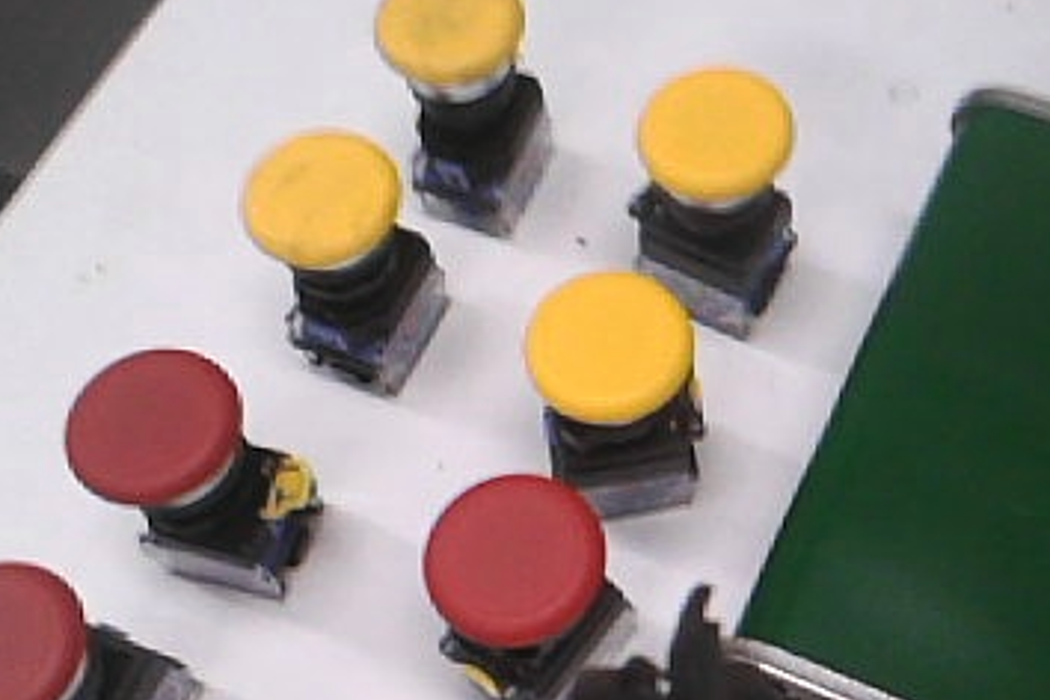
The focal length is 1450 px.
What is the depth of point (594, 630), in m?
0.34
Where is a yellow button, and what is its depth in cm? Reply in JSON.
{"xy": [606, 342], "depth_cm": 32.4}
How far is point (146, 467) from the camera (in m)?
0.32
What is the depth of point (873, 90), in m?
0.44
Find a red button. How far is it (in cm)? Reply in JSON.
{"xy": [514, 553], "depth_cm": 30.3}
